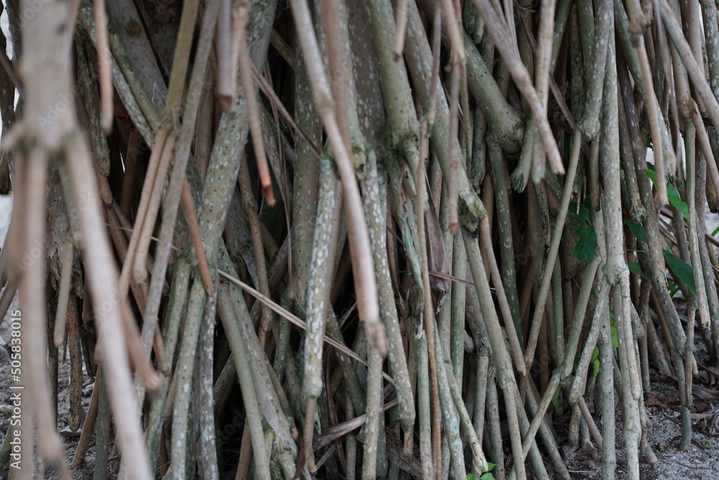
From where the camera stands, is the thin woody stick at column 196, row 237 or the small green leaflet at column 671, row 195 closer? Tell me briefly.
The thin woody stick, by the look of it.

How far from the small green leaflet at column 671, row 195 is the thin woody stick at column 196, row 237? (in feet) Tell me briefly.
~3.5 feet

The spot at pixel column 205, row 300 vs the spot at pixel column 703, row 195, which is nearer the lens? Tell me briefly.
Looks like the spot at pixel column 205, row 300.

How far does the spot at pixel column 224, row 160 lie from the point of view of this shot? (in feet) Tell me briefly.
About 5.2 feet.

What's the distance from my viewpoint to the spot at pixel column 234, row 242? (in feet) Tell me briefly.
Depth: 5.9 feet.

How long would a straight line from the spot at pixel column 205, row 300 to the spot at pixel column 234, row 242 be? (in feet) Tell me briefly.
That's roughly 0.8 feet.

